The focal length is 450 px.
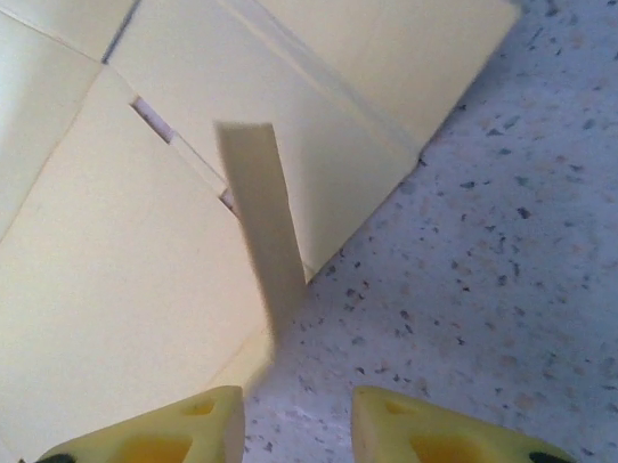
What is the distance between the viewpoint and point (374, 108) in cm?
11.6

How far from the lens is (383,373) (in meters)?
0.120

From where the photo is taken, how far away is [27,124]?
15.5cm

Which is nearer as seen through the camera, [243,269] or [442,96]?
[442,96]

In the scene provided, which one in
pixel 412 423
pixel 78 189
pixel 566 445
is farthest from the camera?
pixel 78 189

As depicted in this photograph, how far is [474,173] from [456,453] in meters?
0.064

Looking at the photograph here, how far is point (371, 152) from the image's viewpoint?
0.117 metres

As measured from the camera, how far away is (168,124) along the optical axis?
14.0 centimetres

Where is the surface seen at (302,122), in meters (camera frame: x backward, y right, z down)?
(-0.124, -0.002, -0.030)

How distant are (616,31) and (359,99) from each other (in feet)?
0.184

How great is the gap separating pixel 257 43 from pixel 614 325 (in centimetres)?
11.4

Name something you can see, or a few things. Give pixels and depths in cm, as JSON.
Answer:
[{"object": "sheet", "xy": [95, 306], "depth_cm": 15.7}]

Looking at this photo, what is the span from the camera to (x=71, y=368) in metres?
0.164

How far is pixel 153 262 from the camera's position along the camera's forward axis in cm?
14.6

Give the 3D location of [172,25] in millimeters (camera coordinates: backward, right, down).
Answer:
(-137, -42, -64)

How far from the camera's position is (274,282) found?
0.104 metres

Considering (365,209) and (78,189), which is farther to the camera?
(78,189)
